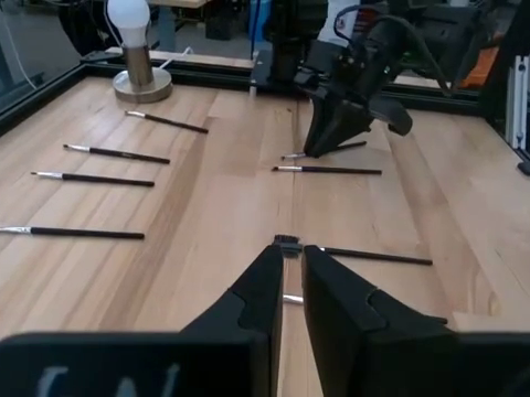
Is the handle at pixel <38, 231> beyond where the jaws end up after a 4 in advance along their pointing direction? Yes.
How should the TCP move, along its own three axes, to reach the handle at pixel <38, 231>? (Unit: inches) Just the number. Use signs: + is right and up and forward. -8.7, -3.4, 8.2
